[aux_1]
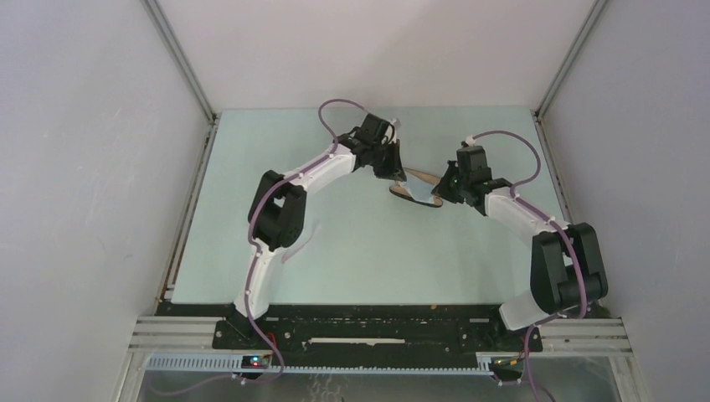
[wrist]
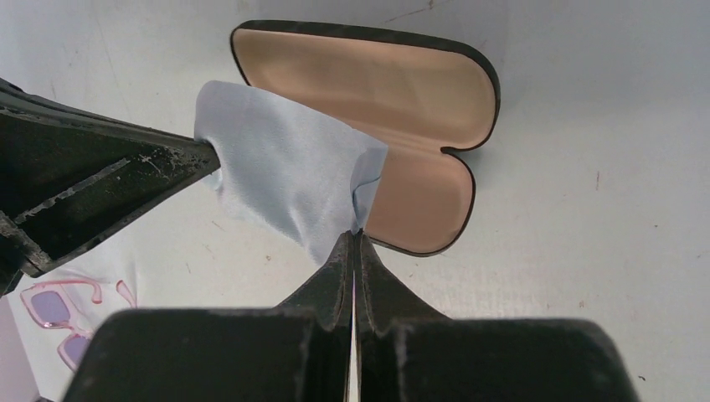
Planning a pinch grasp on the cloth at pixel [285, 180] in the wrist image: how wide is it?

Approx. 0.061 metres

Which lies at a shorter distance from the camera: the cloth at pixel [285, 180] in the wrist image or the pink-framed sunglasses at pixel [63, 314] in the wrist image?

The cloth

